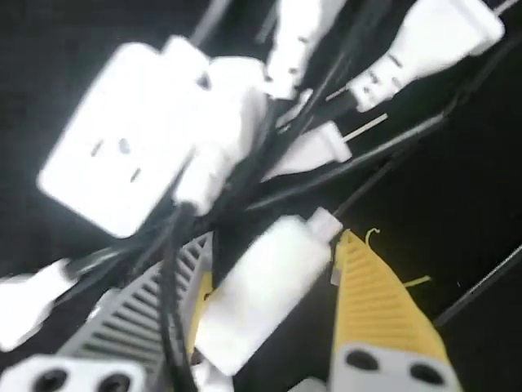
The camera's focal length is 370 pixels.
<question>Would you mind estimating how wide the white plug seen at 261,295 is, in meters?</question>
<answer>0.02m</answer>
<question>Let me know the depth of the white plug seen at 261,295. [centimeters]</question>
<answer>10cm</answer>
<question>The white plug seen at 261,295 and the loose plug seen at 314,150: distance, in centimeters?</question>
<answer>4cm</answer>
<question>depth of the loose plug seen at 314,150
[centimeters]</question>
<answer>10cm</answer>
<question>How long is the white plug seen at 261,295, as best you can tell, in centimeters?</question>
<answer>6cm</answer>
